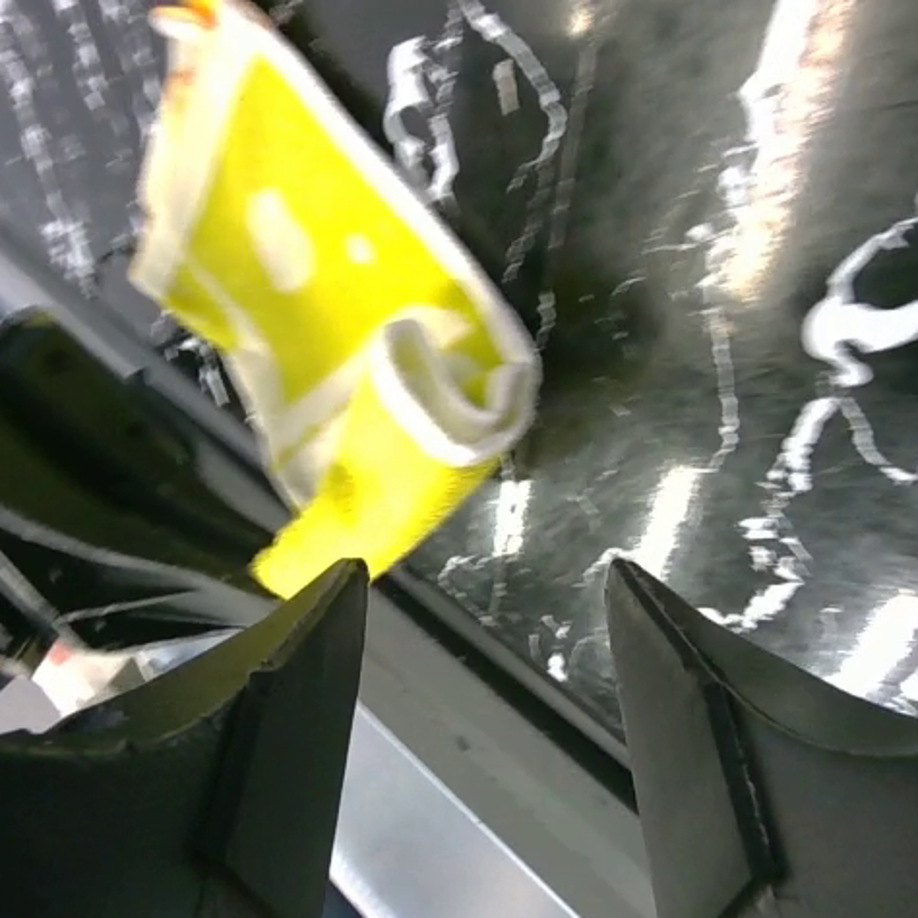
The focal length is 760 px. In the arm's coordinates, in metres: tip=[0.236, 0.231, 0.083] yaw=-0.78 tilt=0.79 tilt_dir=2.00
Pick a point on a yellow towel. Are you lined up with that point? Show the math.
Yellow towel: pixel (332, 368)
Spot straight below the gripper: (686, 425)
Error right in the picture ~ -0.134 m
Error up in the picture ~ -0.026 m, after correcting for the viewing angle (in raw pixels, the point is above the landing spot)
Picture right, in the arm's axes = (cos(yaw), sin(yaw)) = (cos(-0.78), sin(-0.78)) = (0.711, -0.703)
Picture up, in the arm's axes = (-sin(yaw), cos(yaw)) = (0.703, 0.711)
Move = error right * picture right + error up * picture up = -0.134 * (0.711, -0.703) + (-0.026) * (0.703, 0.711) = (-0.114, 0.076) m
Target = tip + move = (0.236, 0.231) + (-0.114, 0.076) = (0.122, 0.307) m
Length of the move = sqrt((-0.114)**2 + 0.076**2) = 0.137 m
Lined up (within 0.02 m)? 0.137 >= 0.02, so no
